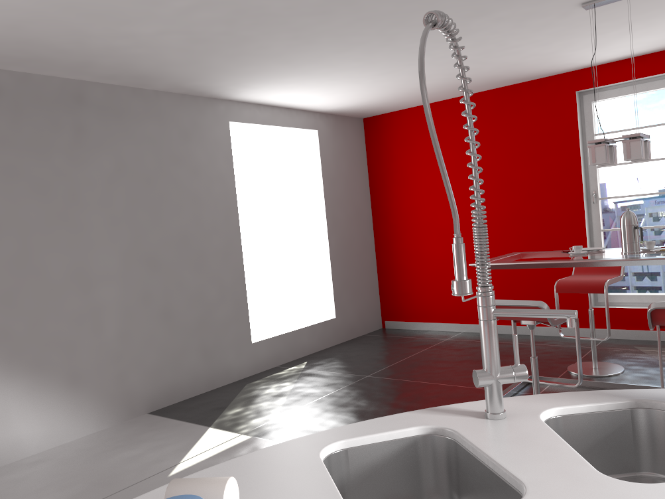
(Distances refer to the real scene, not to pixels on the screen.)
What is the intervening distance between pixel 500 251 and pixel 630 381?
87.2 inches

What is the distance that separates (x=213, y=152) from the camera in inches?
210

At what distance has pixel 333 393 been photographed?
473 centimetres

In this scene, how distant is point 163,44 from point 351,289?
3.81 metres

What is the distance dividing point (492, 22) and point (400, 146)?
300 cm

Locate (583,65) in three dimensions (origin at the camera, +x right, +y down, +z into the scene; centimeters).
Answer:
(234, -171, 547)

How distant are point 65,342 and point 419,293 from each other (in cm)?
402

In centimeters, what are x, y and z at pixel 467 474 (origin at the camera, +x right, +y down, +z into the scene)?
(29, 49, 127)

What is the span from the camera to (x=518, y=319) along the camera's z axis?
10.7 feet

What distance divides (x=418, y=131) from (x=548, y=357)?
2.93 meters

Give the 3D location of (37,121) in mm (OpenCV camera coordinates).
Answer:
(-2059, -891, 4112)

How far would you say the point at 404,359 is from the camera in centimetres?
564

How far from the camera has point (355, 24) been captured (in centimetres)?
371

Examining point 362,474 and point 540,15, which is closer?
point 362,474

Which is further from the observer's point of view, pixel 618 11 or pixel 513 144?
pixel 513 144

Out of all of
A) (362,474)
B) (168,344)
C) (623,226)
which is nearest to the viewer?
(362,474)

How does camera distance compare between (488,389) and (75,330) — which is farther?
(75,330)

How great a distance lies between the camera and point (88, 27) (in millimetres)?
3335

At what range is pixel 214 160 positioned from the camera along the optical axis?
5343mm

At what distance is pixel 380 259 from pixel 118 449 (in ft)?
13.4

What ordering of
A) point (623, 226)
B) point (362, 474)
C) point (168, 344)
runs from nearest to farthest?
point (362, 474) → point (623, 226) → point (168, 344)

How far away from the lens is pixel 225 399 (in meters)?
4.88

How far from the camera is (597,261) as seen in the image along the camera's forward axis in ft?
11.4
